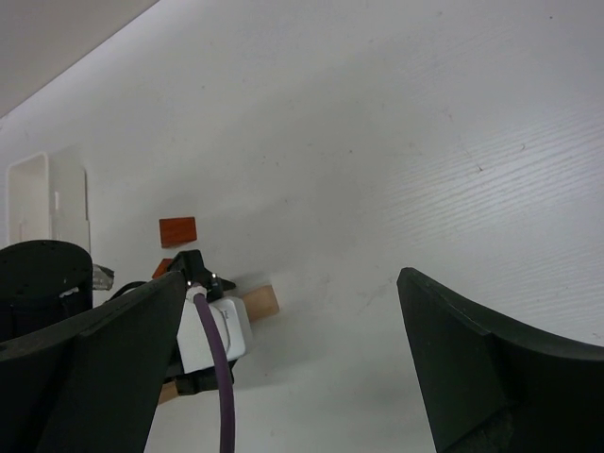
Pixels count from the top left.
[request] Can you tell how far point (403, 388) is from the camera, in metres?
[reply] 0.341
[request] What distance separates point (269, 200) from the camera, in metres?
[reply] 0.417
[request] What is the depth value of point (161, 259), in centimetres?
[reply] 47.6
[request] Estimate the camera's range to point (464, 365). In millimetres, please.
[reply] 88
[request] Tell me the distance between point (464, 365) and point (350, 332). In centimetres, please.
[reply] 28.6
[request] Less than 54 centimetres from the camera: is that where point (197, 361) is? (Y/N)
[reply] Y
